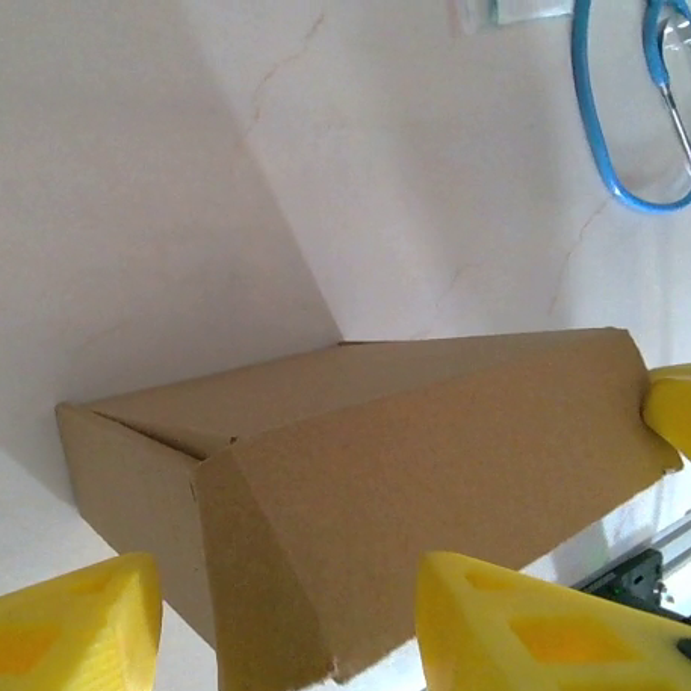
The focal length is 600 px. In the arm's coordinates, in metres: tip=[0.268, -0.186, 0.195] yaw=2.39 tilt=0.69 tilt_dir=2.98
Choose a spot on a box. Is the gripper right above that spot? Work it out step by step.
Box: pixel (288, 487)
Spot straight below the gripper: (206, 530)
Error right in the picture ≈ 0.017 m
Error up in the picture ≈ 0.007 m
Picture right, in the arm's axes = (cos(yaw), sin(yaw)) = (cos(2.39), sin(2.39)) = (-0.731, 0.683)
Picture up, in the arm's axes = (-sin(yaw), cos(yaw)) = (-0.683, -0.731)
Move = error right · picture right + error up · picture up = 0.017 · (-0.731, 0.683) + 0.007 · (-0.683, -0.731) = (-0.017, 0.006) m
New position = tip + move = (0.268, -0.186) + (-0.017, 0.006) = (0.251, -0.180) m
Length of the move = √((-0.017)² + 0.006²) = 0.018 m
Lined up (within 0.02 m)? 0.018 < 0.02, so yes
